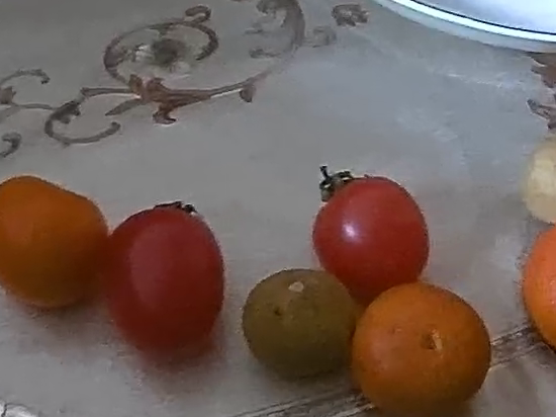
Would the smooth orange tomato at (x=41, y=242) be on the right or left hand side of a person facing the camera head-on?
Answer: right
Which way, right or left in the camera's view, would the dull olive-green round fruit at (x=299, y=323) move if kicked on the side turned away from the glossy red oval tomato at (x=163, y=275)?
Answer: left
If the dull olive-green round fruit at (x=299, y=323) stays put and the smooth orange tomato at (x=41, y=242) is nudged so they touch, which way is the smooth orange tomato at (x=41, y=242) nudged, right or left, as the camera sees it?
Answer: right
